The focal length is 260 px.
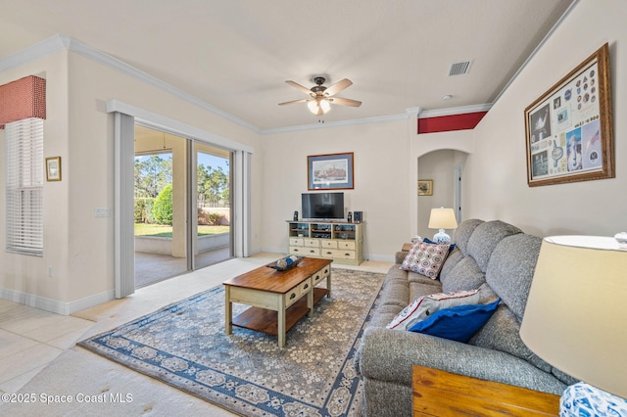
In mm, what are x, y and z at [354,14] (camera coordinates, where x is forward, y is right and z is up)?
(2285, 362, 1733)

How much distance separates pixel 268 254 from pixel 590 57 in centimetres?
539

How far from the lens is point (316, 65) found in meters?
3.11

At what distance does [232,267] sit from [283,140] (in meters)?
2.99

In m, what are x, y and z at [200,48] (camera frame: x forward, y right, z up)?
(2.81, -1.24, 1.76)

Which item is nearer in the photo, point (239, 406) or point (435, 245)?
point (239, 406)

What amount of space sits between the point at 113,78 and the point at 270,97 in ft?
6.58

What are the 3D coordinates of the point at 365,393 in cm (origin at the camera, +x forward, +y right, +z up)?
(120, 25, -87)

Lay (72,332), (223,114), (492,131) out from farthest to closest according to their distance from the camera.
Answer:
(223,114)
(492,131)
(72,332)

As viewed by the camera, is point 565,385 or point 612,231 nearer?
point 565,385

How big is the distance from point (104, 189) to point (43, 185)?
56cm

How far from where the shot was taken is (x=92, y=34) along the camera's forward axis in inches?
101

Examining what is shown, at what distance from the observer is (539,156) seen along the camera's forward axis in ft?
7.18

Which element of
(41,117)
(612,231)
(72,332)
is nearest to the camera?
(612,231)

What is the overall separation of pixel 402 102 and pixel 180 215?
472cm

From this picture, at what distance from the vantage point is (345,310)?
9.05 feet

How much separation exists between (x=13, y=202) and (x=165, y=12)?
3002 millimetres

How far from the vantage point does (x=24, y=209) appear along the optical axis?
3047 mm

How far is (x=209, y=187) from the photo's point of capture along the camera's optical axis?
4984 mm

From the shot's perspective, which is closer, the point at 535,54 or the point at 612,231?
the point at 612,231

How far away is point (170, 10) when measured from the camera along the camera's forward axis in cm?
225

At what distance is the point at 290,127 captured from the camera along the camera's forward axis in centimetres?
568

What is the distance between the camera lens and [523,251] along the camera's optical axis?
1.33 meters
